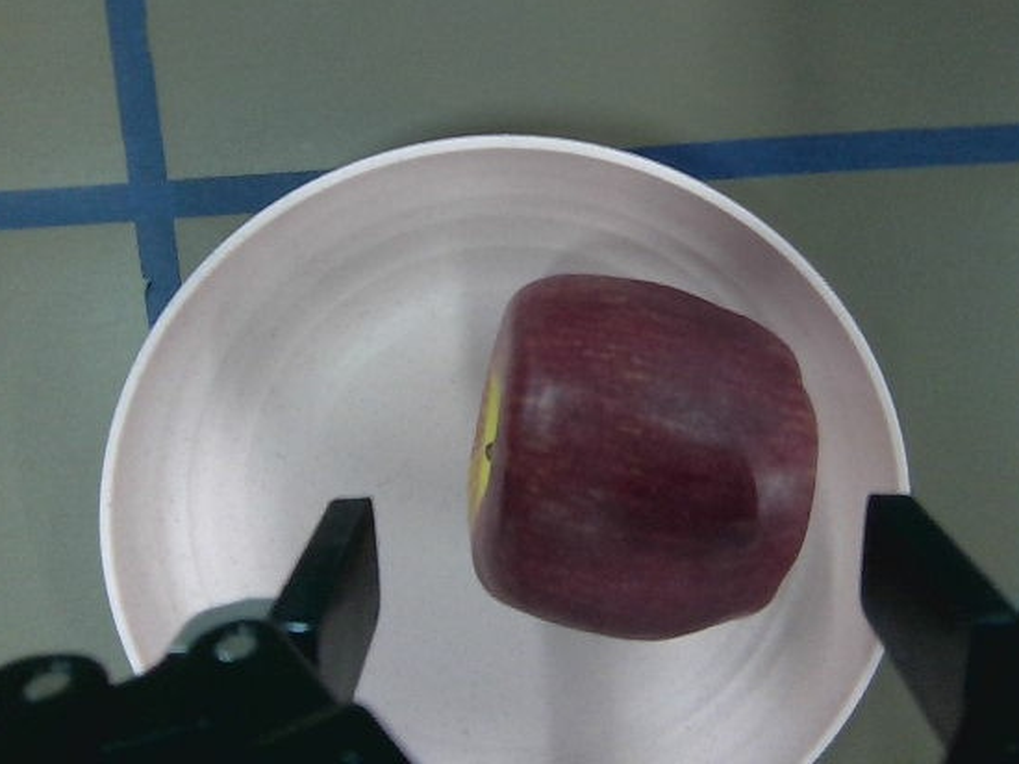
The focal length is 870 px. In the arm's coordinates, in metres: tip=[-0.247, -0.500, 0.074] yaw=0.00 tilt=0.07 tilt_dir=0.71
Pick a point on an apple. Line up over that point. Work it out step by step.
Apple: at (645, 453)
Spot straight below the gripper: (618, 525)
Offset right in the image ≈ 0.005 m
Offset up in the image ≈ 0.014 m
Image right, in the arm's axes = (cos(yaw), sin(yaw)) = (cos(0.00), sin(0.00)) = (1.000, 0.000)
Image up, in the arm's axes = (-sin(yaw), cos(yaw)) = (0.000, 1.000)
Move = offset right · image right + offset up · image up = 0.005 · (1.000, 0.000) + 0.014 · (0.000, 1.000) = (0.005, 0.014) m
Target = tip + move = (-0.247, -0.500) + (0.005, 0.014) = (-0.242, -0.486) m
Distance to move = √(0.005² + 0.014²) = 0.015 m
Lined up before moving (within 0.02 m)? 0.015 < 0.02, so yes
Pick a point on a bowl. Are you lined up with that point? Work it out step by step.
Bowl: at (308, 375)
Spot straight below the gripper: (618, 525)
Offset right in the image ≈ -0.073 m
Offset up in the image ≈ 0.014 m
Image right, in the arm's axes = (cos(yaw), sin(yaw)) = (cos(0.00), sin(0.00)) = (1.000, 0.000)
Image up, in the arm's axes = (-sin(yaw), cos(yaw)) = (0.000, 1.000)
Move = offset right · image right + offset up · image up = -0.073 · (1.000, 0.000) + 0.014 · (0.000, 1.000) = (-0.073, 0.014) m
Target = tip + move = (-0.247, -0.500) + (-0.073, 0.014) = (-0.320, -0.486) m
Distance to move = √((-0.073)² + 0.014²) = 0.074 m
Lined up (within 0.02 m)? 0.074 ≥ 0.02, so no
